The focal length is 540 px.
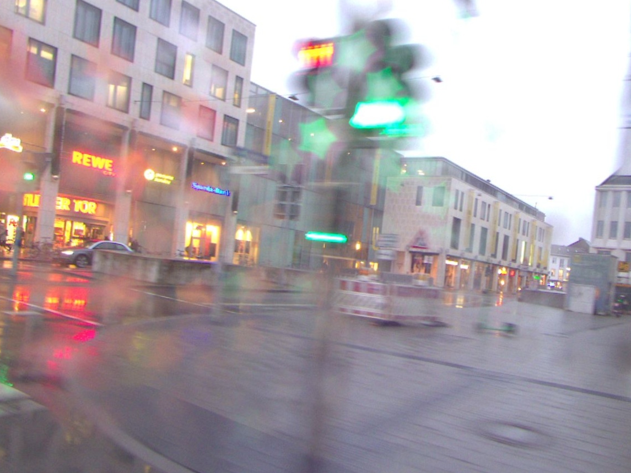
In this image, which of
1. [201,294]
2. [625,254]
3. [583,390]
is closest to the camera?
[583,390]

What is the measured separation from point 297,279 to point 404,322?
12.3m

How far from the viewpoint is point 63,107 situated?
38279 millimetres

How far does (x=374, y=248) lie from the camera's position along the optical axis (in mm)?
16617

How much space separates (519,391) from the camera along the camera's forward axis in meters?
6.96

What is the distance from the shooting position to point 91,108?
3968cm

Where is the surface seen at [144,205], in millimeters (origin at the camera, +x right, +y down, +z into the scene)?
(-13602, -2345, 46787)

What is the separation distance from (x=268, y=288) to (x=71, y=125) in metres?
26.7

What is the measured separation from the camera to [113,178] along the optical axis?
4490cm

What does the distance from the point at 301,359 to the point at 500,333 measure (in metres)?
8.26

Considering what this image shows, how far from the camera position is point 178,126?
44780 millimetres

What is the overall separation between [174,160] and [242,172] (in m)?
38.8

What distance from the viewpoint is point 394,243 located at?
16.4 metres

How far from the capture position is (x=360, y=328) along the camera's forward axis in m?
14.1

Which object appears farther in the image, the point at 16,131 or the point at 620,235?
the point at 620,235

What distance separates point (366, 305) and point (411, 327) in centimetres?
133

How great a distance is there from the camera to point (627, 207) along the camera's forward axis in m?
55.6

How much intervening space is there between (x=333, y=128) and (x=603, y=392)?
5811mm

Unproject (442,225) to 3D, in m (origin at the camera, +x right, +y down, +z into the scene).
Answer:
(16.40, -1.41, 69.01)

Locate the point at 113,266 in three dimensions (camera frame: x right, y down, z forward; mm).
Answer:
(-7025, 1066, 20385)

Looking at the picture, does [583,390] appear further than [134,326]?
No

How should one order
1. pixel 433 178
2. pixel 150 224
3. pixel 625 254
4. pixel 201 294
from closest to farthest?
pixel 201 294
pixel 150 224
pixel 625 254
pixel 433 178

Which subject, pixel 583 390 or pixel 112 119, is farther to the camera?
pixel 112 119
